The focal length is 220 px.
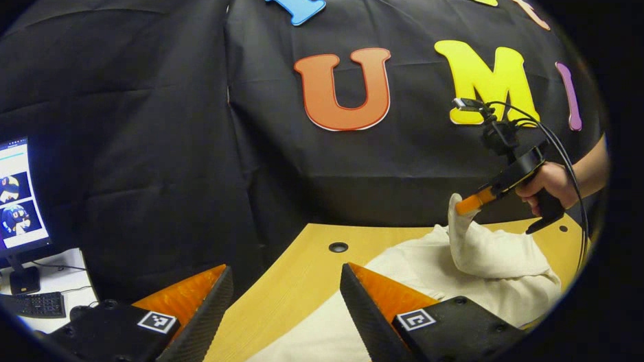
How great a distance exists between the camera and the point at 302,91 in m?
0.63

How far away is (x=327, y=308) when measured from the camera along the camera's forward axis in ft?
1.02

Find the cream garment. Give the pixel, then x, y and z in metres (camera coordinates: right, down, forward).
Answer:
(332, 330), at (0.027, 0.255, 0.260)

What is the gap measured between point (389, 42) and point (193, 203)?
0.82m

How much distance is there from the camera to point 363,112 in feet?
1.94

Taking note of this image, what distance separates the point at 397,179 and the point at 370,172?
8.4 centimetres

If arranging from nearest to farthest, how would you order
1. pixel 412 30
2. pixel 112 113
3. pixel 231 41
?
pixel 112 113 < pixel 412 30 < pixel 231 41

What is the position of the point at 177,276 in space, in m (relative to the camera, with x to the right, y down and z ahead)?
(-0.462, 0.370, 0.547)

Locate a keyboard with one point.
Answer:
(33, 304)

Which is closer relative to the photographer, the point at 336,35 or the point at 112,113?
the point at 112,113

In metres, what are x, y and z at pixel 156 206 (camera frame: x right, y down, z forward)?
(-0.476, 0.090, 0.502)

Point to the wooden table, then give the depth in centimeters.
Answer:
[291, 269], 43.9 centimeters

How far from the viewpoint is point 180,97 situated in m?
0.53

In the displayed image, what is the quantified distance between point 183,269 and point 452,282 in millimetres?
745

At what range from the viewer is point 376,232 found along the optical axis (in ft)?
1.94

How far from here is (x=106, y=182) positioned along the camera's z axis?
1.253 ft

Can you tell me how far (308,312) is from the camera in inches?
12.14

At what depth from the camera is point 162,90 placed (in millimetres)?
478

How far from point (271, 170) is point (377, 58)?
52.8 centimetres

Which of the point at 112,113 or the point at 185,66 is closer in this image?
the point at 112,113
